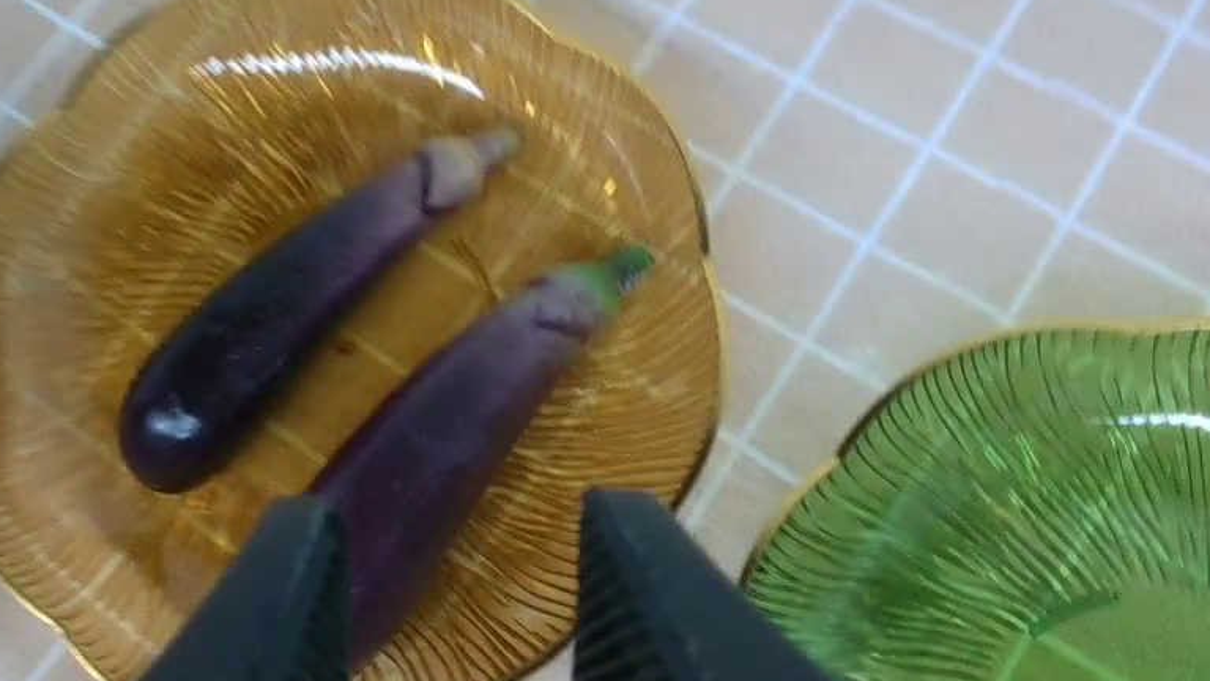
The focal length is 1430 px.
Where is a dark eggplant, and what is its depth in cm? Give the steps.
Location: (213, 377)
Opposite edges: (131, 470), (444, 135)
Apparent size = sqrt((444 - 131)^2 + (470 - 135)^2) = 458 px
True size ≈ 14.6 cm
Distance from the camera = focal length * true size / apparent size = 1430 * 14.6 / 458 = 45.6 cm
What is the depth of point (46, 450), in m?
0.456
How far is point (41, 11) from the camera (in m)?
0.538
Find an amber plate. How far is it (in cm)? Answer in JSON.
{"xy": [270, 89], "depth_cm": 48.9}
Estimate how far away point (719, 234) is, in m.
0.468
